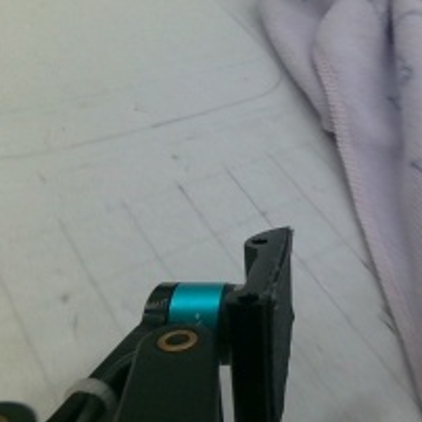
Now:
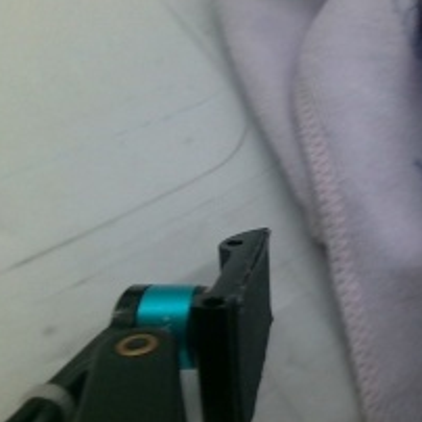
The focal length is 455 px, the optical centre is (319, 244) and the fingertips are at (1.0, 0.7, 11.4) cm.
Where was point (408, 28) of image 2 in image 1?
[383, 22]
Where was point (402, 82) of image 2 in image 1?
[379, 52]
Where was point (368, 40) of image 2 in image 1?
[359, 26]
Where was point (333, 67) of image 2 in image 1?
[338, 39]
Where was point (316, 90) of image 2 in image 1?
[327, 48]
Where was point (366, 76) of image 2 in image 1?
[358, 45]
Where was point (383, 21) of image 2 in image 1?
[368, 18]
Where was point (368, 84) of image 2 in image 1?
[359, 50]
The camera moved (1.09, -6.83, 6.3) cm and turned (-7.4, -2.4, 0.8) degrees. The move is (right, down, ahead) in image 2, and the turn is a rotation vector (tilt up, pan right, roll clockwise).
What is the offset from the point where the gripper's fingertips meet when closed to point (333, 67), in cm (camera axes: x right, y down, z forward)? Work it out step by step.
Match in image 1: (338, 39)
Lens distortion: small
Without the rotation = (338, 39) rotated by (7.4, 2.4, -0.8) degrees = (356, -38)
Parallax in y = -38 − 67 = -105 px
Pixels from centre = -38 − 244 = -282 px
Depth = (focal length × move down − pixels from centre × move ahead) ÷ parallax = (455 × (-6.83) − (-282) × 6.3) ÷ (-105) = (-3107.65 − (-1776.6)) ÷ (-105) = -1331.05 ÷ (-105) = 12.7 cm
Right of the camera = (x − centre x) × depth ÷ focal length = (333 − 319) × 12.7 ÷ 455 = 0.4 cm
Down from the camera = (y − centre y) × depth ÷ focal length = (67 − 244) × 12.7 ÷ 455 = -4.9 cm
From the fingertips = (right, down, depth) − fingertips = (0.4, -4.9, 12.7) − (1.0, 0.7, 11.4) = (-0.6, -5.6, 1.3) cm
Between the fingers? no
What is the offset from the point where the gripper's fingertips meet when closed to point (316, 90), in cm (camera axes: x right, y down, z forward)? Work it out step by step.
Match in image 1: (327, 48)
Lens distortion: small
Without the rotation = (327, 48) rotated by (7.4, 2.4, -0.8) degrees = (344, -27)
Parallax in y = -27 − 90 = -117 px
Pixels from centre = -27 − 244 = -271 px
Depth = (focal length × move down − pixels from centre × move ahead) ÷ parallax = (455 × (-6.83) − (-271) × 6.3) ÷ (-117) = (-3107.65 − (-1707.3)) ÷ (-117) = -1400.35 ÷ (-117) = 12.0 cm
Right of the camera = (x − centre x) × depth ÷ focal length = (316 − 319) × 12.0 ÷ 455 = -0.1 cm
Down from the camera = (y − centre y) × depth ÷ focal length = (90 − 244) × 12.0 ÷ 455 = -4.1 cm
From the fingertips = (right, down, depth) − fingertips = (-0.1, -4.1, 12.0) − (1.0, 0.7, 11.4) = (-1.1, -4.8, 0.6) cm
Between the fingers? no
